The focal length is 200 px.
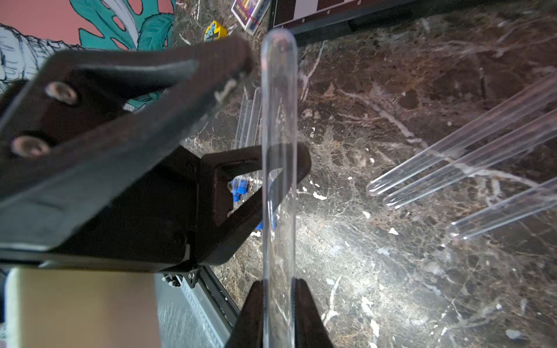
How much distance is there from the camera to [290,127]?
0.243 ft

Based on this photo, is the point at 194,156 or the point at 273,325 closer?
the point at 273,325

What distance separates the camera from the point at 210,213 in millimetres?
117

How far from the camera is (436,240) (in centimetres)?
17.5

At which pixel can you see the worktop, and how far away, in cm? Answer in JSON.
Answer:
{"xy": [392, 271], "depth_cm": 19.7}

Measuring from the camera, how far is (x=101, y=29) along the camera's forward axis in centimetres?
45.8

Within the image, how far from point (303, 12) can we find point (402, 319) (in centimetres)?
32.6

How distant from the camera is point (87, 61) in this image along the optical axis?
2.75 inches

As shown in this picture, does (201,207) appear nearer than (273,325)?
No

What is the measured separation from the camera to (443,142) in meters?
0.17

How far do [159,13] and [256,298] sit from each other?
0.71 meters

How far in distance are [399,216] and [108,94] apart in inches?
9.09

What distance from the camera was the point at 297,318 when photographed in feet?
0.23

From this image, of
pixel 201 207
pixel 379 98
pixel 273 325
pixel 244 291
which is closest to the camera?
pixel 273 325

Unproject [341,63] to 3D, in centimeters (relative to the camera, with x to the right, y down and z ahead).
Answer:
(7.7, -12.5, 22.8)

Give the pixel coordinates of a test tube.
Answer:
[278, 120]

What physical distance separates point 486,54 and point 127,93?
0.25 metres

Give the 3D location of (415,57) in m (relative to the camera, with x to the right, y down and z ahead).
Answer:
(0.132, -0.107, 0.183)

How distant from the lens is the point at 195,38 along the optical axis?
1.433 ft
